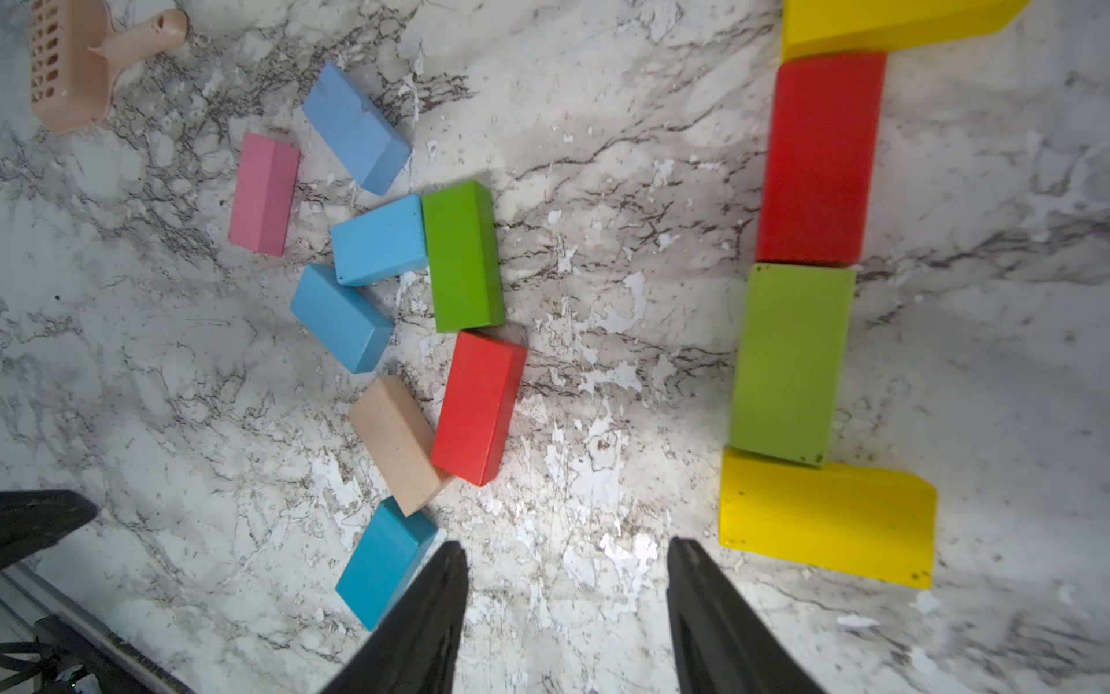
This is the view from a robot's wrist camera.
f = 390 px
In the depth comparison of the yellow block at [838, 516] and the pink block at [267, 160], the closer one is the yellow block.
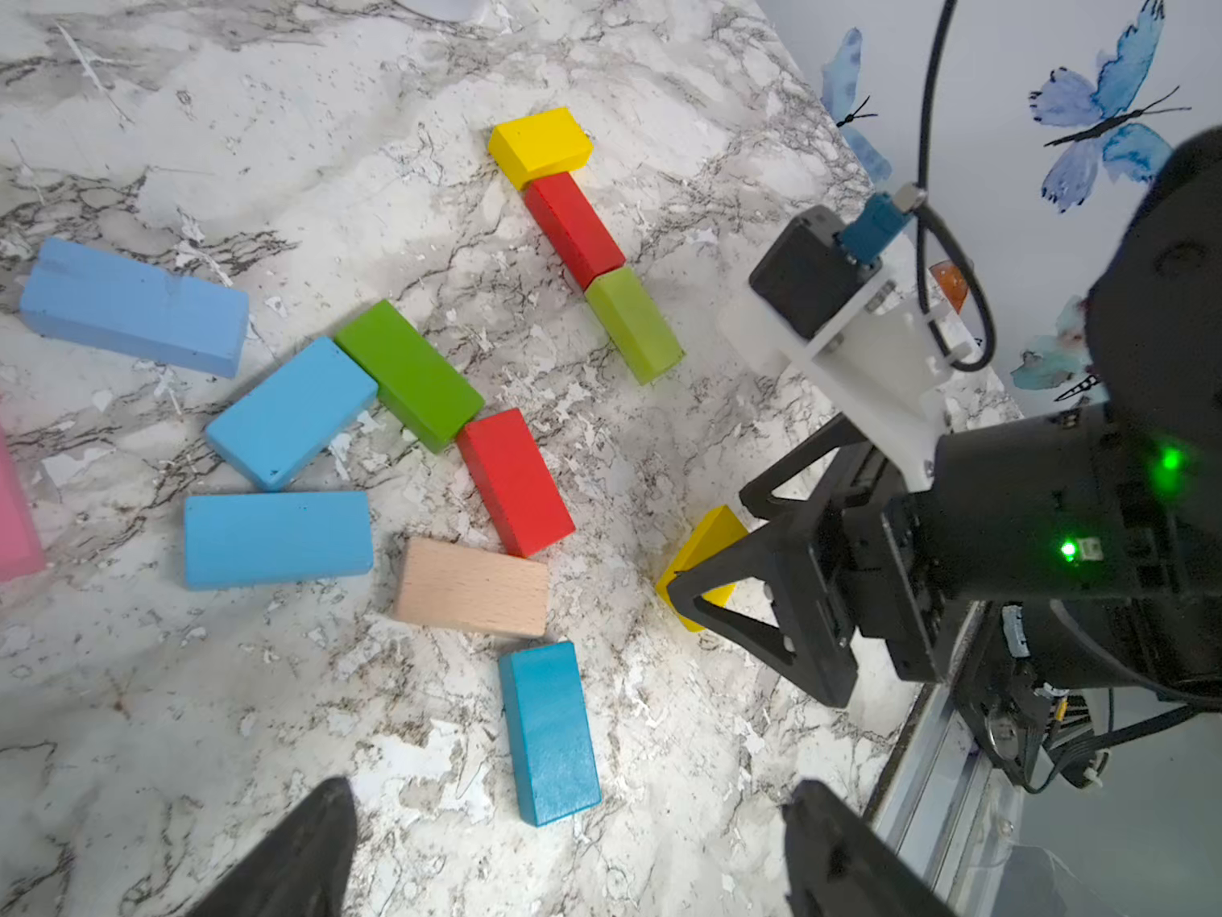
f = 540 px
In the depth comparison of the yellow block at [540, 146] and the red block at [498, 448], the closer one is the red block.
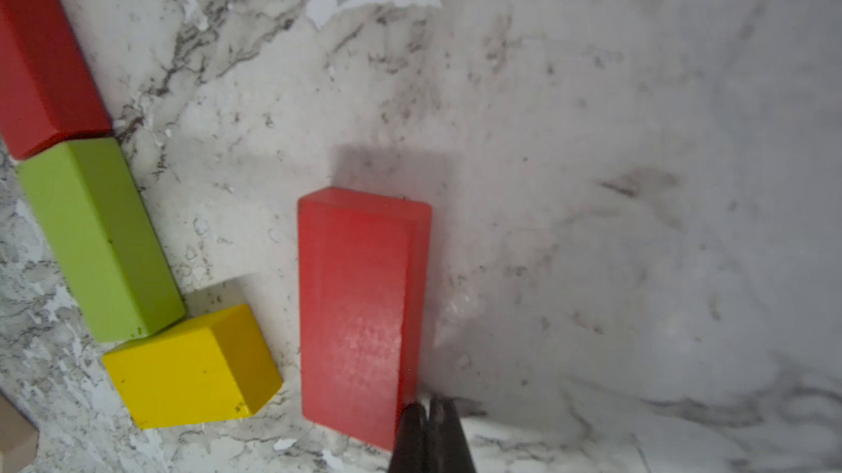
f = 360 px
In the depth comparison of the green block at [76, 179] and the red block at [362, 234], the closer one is the red block.
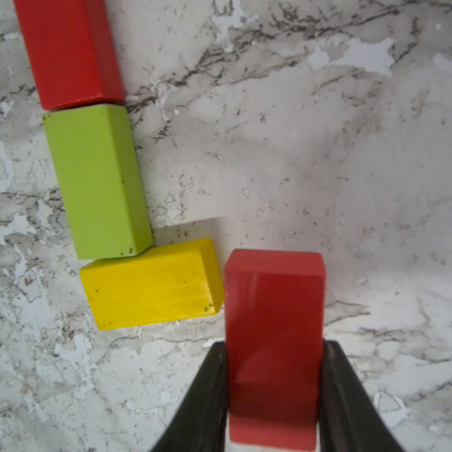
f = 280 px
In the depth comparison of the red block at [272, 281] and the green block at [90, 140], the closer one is the red block.
